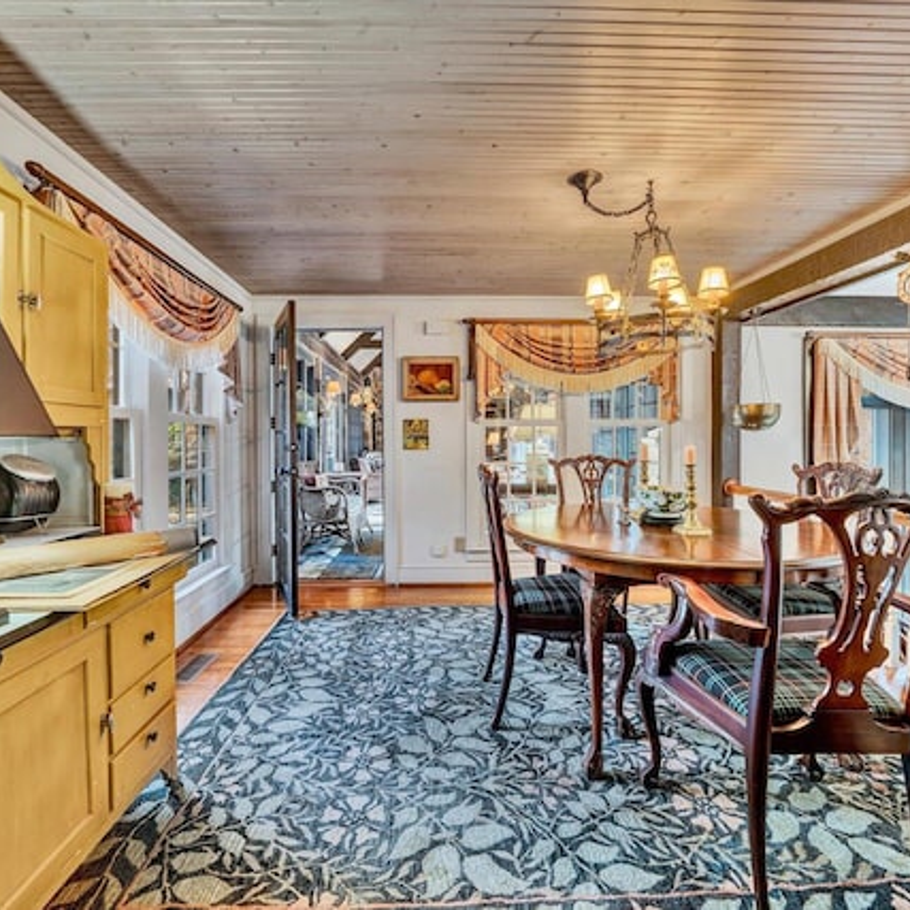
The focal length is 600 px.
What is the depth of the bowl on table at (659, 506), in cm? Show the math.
Edge pixels: (639, 506), (686, 506)
Real size ≈ 20.8 cm
Apparent size = 686 - 639 = 47 px
Distance = focal length · real size / apparent size = 600 · 20.8 / 47 = 265.5 cm
